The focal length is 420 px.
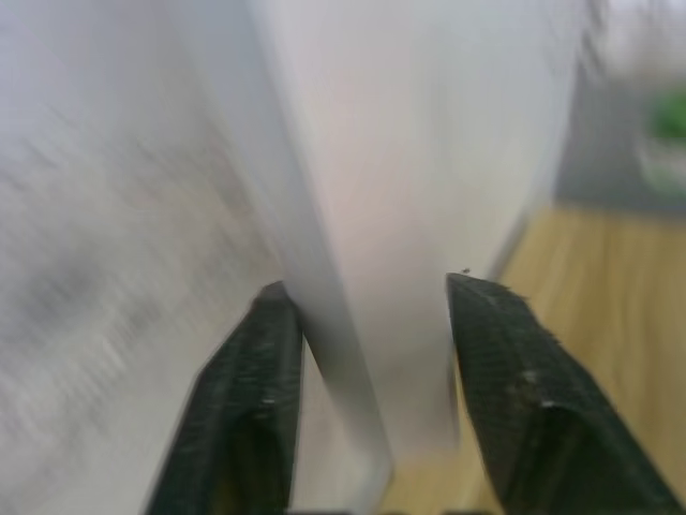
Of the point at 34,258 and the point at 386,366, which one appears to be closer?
the point at 386,366

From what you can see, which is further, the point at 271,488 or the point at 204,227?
the point at 204,227

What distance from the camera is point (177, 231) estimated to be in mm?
141

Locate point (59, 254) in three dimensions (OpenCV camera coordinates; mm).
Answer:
(-76, 0, 115)

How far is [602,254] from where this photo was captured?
1.431 feet

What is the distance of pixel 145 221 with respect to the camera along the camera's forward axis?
0.427 feet

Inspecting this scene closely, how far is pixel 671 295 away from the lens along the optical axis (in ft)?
1.25

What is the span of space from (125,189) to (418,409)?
0.10 m

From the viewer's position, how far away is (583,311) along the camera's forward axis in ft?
1.24

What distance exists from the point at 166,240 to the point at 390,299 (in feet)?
0.30

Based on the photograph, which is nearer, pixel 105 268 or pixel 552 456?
pixel 552 456

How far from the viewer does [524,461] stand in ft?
0.21

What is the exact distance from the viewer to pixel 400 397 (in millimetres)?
84

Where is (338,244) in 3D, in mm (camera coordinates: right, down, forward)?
(0, -2, 72)

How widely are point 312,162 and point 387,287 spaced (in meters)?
0.03

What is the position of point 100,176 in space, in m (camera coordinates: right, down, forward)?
(-0.065, -0.021, 0.115)

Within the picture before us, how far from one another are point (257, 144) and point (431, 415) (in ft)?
0.21

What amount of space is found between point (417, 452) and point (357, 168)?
0.204ft

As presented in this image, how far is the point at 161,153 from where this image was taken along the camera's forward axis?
12.7cm

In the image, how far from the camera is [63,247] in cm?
11.5

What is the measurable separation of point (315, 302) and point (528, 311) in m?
0.04
